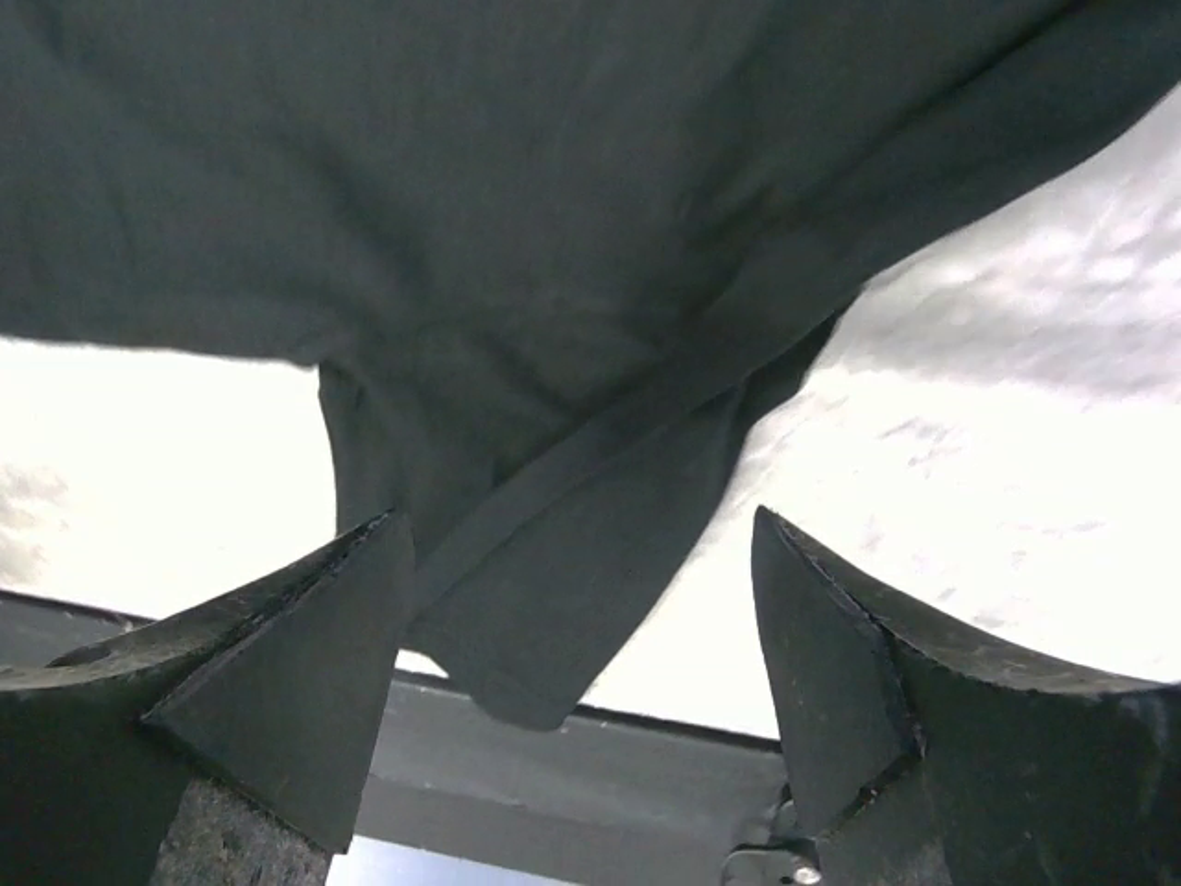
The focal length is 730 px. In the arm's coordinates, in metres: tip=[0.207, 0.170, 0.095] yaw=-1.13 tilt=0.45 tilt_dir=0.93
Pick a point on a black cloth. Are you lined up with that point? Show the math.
Black cloth: at (482, 211)
Spot straight below the gripper: (652, 374)
Gap right in the image ≈ -0.049 m
Gap up in the image ≈ 0.049 m
Image right, in the arm's axes = (cos(yaw), sin(yaw)) = (cos(-1.13), sin(-1.13)) = (0.427, -0.904)
Image up, in the arm's axes = (-sin(yaw), cos(yaw)) = (0.904, 0.427)
Move = gap right * image right + gap up * image up = -0.049 * (0.427, -0.904) + 0.049 * (0.904, 0.427) = (0.023, 0.065) m
Target = tip + move = (0.207, 0.170) + (0.023, 0.065) = (0.230, 0.235) m
Distance to move = sqrt(0.023^2 + 0.065^2) = 0.069 m
Lined up (within 0.02 m)? 0.069 >= 0.02, so no
